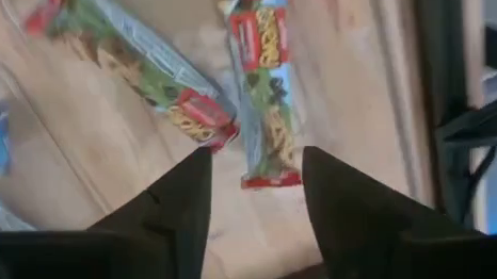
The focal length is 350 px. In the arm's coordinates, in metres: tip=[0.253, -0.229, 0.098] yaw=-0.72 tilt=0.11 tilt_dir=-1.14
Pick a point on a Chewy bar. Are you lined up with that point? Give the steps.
Chewy bar: at (78, 18)
Going straight down, the gripper lands at: (225, 61)
Offset right in the picture ≈ -0.081 m
Offset up in the picture ≈ 0.027 m
Picture right, in the arm's axes = (cos(yaw), sin(yaw)) = (cos(-0.72), sin(-0.72)) = (0.752, -0.659)
Picture up, in the arm's axes = (-sin(yaw), cos(yaw)) = (0.659, 0.752)
Move = offset right × picture right + offset up × picture up = -0.081 × (0.752, -0.659) + 0.027 × (0.659, 0.752) = (-0.043, 0.074) m
Target = tip + move = (0.253, -0.229) + (-0.043, 0.074) = (0.210, -0.155) m
Distance to move = √((-0.043)² + 0.074²) = 0.086 m
Lined up (within 0.02 m)? 0.086 ≥ 0.02, so no
